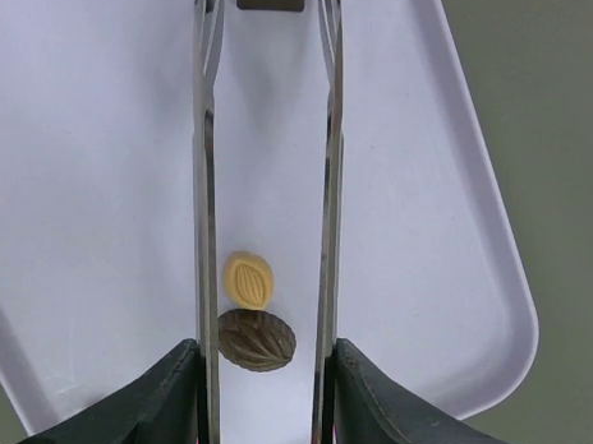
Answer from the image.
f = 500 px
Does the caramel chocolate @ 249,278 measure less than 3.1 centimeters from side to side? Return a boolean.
True

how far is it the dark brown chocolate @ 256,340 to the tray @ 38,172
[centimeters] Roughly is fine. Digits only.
11

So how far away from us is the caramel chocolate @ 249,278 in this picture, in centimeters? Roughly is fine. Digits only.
20

